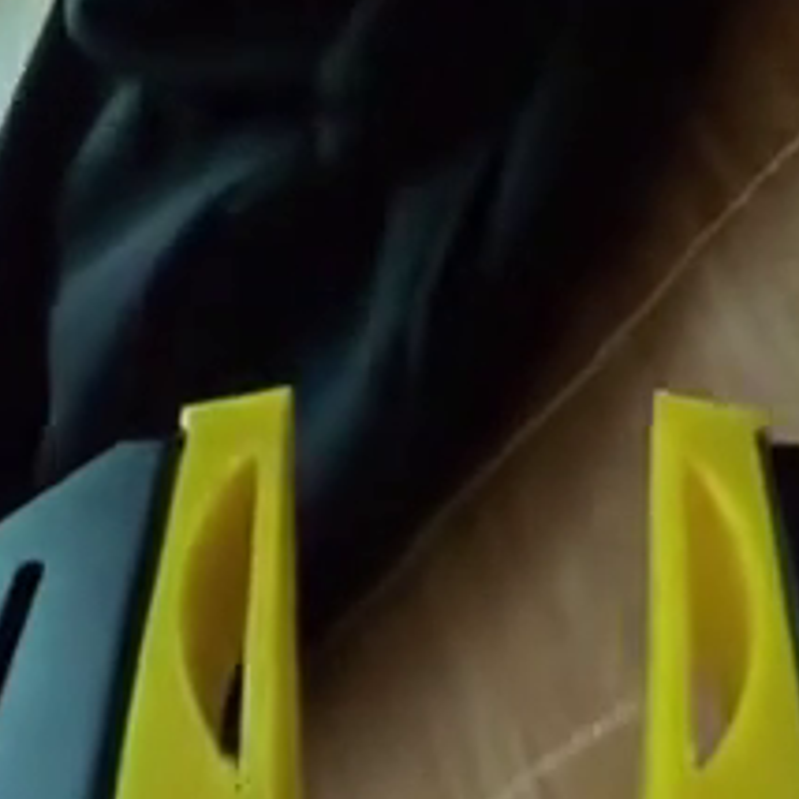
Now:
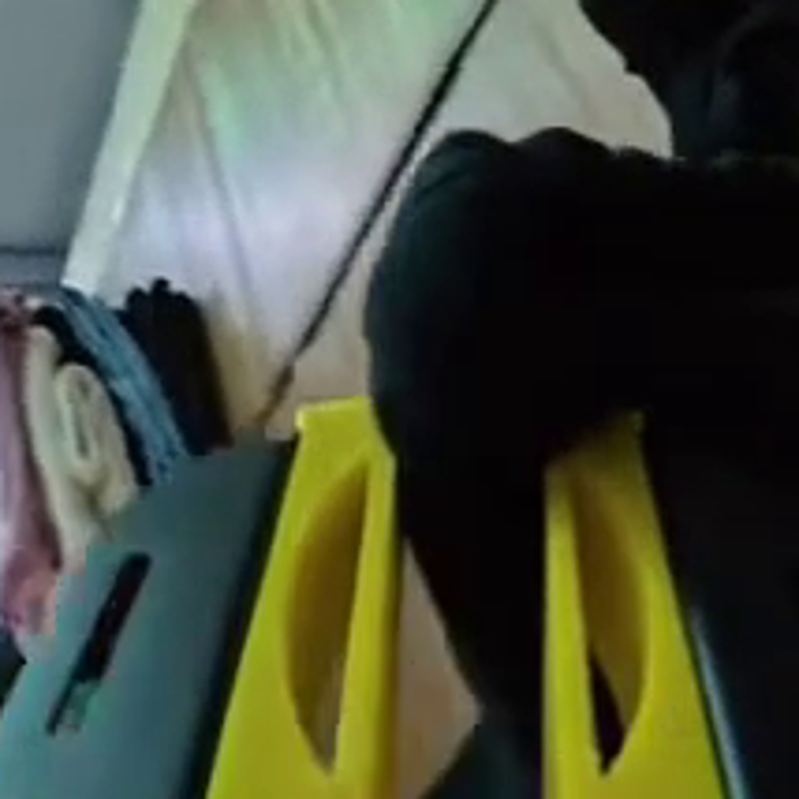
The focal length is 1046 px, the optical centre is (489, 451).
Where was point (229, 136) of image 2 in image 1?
out of view
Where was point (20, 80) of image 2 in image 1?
out of view
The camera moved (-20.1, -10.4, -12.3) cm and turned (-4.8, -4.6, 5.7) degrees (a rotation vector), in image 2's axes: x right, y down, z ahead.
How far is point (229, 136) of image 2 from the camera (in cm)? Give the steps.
In image 1: out of view, so can't triangulate
Estimated depth: about 107.4 cm
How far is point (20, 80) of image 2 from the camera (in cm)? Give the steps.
In image 1: out of view, so can't triangulate
Estimated depth: about 197.3 cm
